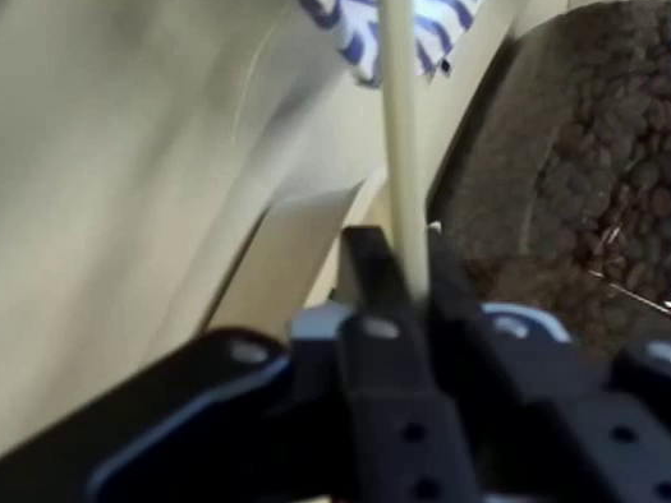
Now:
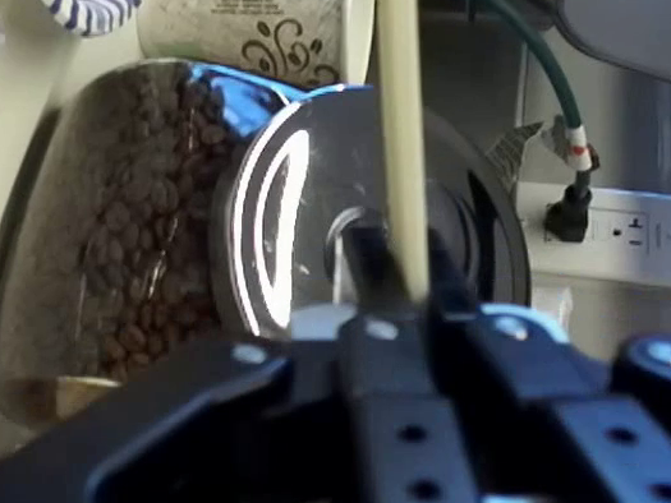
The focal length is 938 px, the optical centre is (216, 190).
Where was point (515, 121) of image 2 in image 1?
out of view
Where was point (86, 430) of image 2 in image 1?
on the gripper
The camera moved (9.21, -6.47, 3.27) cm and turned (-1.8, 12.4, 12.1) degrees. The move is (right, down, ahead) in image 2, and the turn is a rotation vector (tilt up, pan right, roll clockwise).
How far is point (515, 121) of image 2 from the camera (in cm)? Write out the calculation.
Match in image 1: out of view, so can't triangulate
Depth by eye: about 62.4 cm
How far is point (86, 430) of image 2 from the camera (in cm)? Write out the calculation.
Match in image 1: it moves with the camera, so can't triangulate
Depth by eye: about 10.4 cm
